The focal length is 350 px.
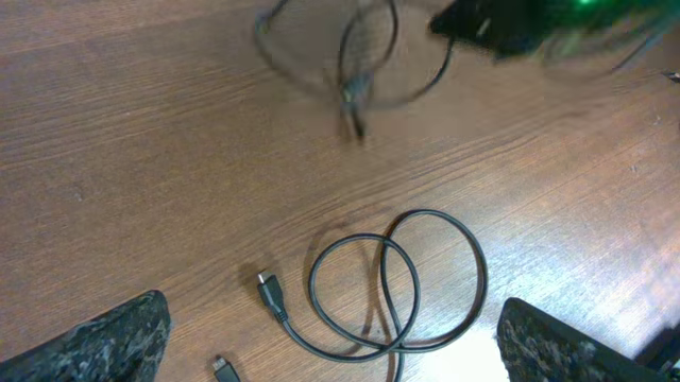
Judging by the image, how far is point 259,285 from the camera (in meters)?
0.318

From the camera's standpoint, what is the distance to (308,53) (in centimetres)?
39.3

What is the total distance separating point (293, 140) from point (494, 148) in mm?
260

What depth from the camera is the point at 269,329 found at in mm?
318

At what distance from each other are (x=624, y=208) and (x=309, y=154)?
0.462 meters

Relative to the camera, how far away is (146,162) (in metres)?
0.318

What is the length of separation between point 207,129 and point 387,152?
193mm

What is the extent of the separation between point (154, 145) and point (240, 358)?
21.1cm

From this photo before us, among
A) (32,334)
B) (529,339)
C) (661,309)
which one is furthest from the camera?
(661,309)

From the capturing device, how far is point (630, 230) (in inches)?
19.08

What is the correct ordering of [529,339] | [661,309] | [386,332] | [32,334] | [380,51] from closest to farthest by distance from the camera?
[529,339] → [32,334] → [386,332] → [380,51] → [661,309]

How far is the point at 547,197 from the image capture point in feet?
1.482

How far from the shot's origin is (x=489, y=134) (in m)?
0.445

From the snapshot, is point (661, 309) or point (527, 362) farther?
point (661, 309)

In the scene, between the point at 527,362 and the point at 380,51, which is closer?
the point at 527,362

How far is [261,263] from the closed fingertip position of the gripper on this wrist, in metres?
0.248

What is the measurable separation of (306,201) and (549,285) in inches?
12.60

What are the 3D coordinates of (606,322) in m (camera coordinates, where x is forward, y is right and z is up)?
(0.438, 0.341, -0.167)

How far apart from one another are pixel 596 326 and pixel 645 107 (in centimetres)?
37.2

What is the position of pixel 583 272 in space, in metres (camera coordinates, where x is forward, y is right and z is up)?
(0.444, 0.316, -0.105)

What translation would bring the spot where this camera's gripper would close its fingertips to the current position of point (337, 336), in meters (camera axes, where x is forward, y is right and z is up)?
(0.240, -0.002, -0.108)

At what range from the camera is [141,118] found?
1.067ft

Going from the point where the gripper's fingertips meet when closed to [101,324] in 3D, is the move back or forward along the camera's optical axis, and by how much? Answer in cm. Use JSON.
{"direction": "back", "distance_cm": 2.4}

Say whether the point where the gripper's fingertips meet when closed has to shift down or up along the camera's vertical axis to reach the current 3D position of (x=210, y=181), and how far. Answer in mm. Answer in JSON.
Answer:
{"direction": "up", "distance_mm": 43}

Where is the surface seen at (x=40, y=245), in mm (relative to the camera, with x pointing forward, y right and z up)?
(281, -247, -44)

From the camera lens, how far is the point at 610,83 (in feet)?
1.774

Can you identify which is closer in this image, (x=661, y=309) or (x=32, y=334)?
(x=32, y=334)
